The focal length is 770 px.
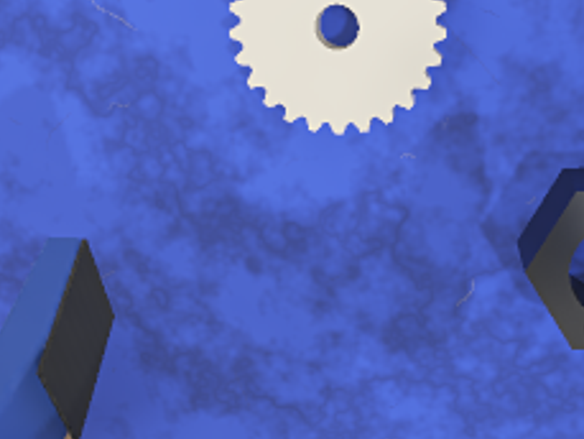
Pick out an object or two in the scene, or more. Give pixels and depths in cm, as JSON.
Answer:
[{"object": "gear", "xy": [299, 6], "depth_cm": 17.6}]

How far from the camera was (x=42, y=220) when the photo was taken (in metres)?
0.215

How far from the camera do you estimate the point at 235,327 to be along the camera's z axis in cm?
21.5

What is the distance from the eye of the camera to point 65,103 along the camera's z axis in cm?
20.3

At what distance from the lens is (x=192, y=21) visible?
19.0 cm

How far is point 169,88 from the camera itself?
19.6 cm
